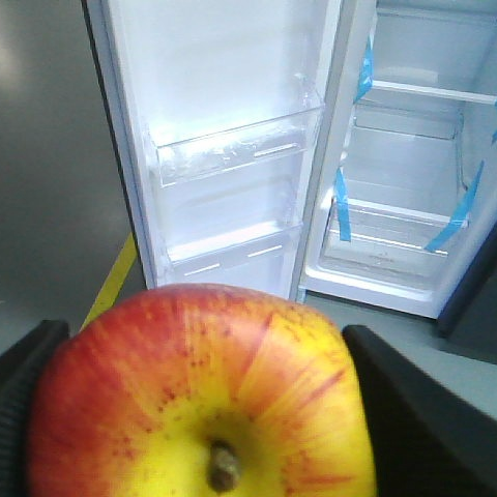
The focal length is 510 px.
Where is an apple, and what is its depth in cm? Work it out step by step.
Location: (200, 390)
Endpoints: (35, 390), (358, 390)
Size in pixels = 358 − 35 = 323 px
True size ≈ 5.9 cm
Depth = focal length × true size / size in pixels = 510 × 5.9 / 323 = 9.3 cm
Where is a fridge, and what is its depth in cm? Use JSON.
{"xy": [363, 185], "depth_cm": 154.3}
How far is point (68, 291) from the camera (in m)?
1.50
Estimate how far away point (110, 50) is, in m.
0.67
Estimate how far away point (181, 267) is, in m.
1.03
